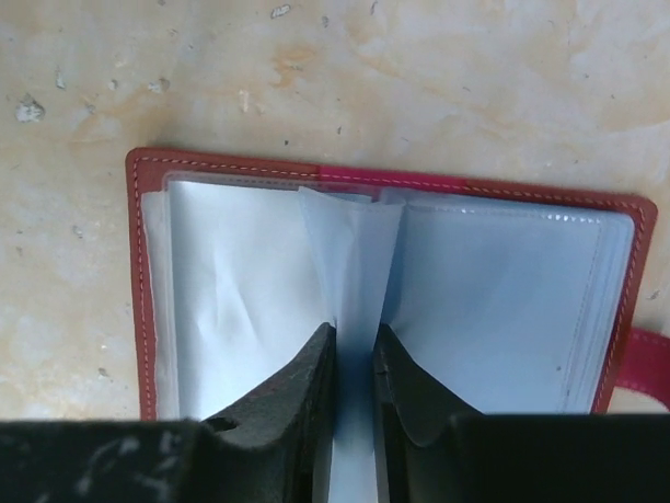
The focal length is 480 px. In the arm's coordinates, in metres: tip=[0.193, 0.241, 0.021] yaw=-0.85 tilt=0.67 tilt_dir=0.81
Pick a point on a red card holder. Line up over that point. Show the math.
Red card holder: pixel (653, 366)
Spot straight below the gripper: (355, 331)
Offset right in the picture ≈ 0.095 m
Offset up in the picture ≈ -0.012 m
Picture right, in the arm's axes = (cos(yaw), sin(yaw)) = (cos(-0.85), sin(-0.85)) = (0.660, -0.751)
Picture up, in the arm's axes = (-sin(yaw), cos(yaw)) = (0.751, 0.660)
Move = offset right · picture right + offset up · picture up = 0.095 · (0.660, -0.751) + (-0.012) · (0.751, 0.660) = (0.054, -0.079) m
Target = tip + move = (0.193, 0.241) + (0.054, -0.079) = (0.247, 0.162) m
Distance to move = √(0.054² + (-0.079)²) = 0.096 m
Already lined up (within 0.02 m)? 0.096 ≥ 0.02, so no
